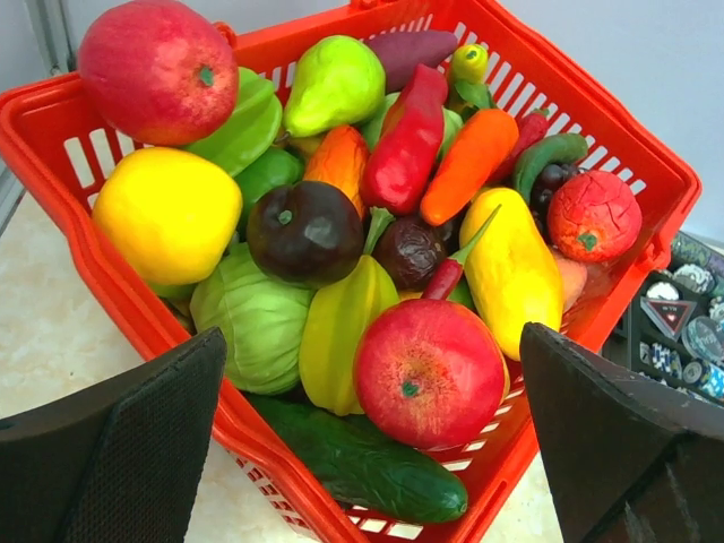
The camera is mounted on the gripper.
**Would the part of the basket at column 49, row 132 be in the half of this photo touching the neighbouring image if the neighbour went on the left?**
Yes.

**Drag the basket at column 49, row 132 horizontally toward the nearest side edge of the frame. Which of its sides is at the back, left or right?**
Right.

